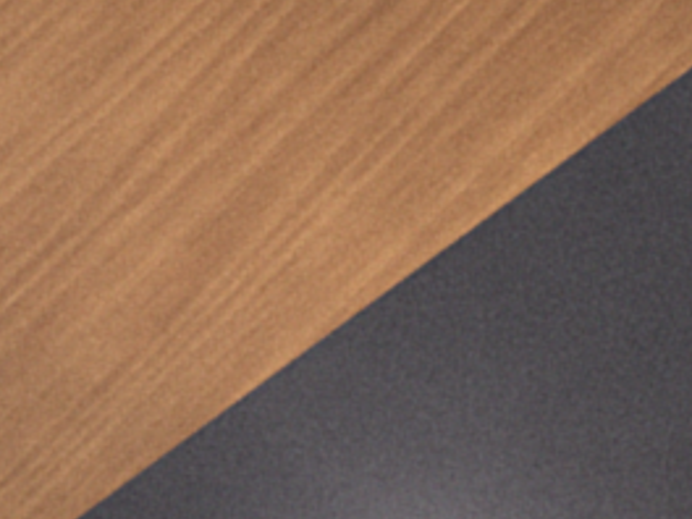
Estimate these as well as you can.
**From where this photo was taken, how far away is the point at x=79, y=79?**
44.6 centimetres.

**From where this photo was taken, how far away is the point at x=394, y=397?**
40.5 centimetres.

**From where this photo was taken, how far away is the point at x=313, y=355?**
41.1 centimetres.

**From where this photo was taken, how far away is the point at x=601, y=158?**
43.0 centimetres.

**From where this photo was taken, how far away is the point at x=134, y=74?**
44.6 centimetres.

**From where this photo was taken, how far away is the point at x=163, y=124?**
44.0 centimetres.

